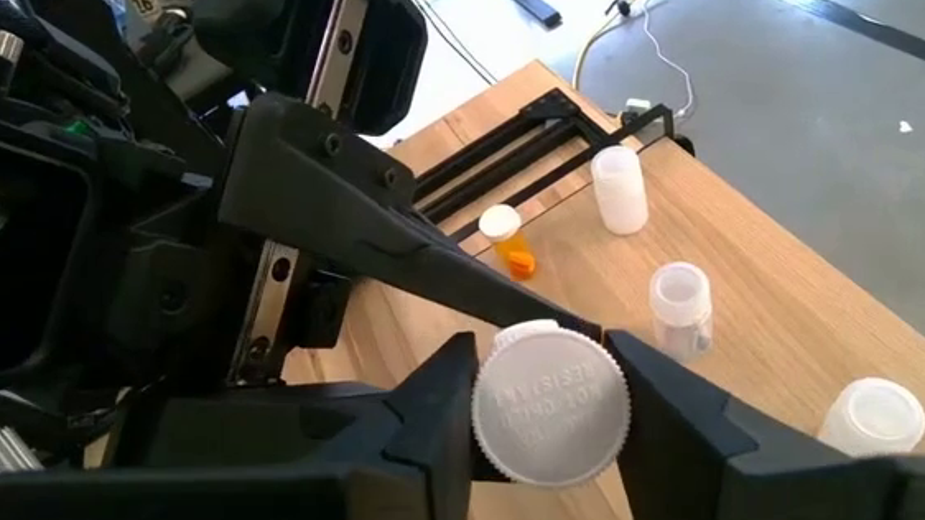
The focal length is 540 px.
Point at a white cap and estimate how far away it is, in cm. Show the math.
Position in the image: (552, 395)
Opposite edges: (535, 484), (566, 330)
Size in pixels = sqrt((566 - 535)^2 + (484 - 330)^2) = 157 px
Real size: about 2.6 cm
Depth = focal length * real size / size in pixels = 540 * 2.6 / 157 = 8.9 cm
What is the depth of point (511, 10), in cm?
249.1
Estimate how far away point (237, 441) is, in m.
0.12
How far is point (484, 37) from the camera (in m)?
2.44
